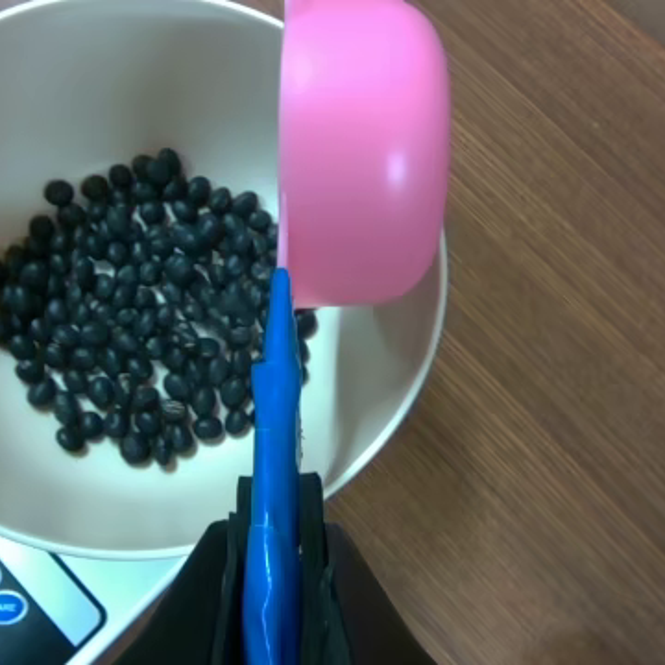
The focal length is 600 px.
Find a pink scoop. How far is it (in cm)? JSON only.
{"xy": [364, 67], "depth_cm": 11.8}
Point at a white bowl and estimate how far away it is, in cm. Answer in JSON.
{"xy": [76, 84], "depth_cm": 20.0}
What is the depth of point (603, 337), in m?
0.286
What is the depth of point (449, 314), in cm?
28.0
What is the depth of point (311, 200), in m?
0.123
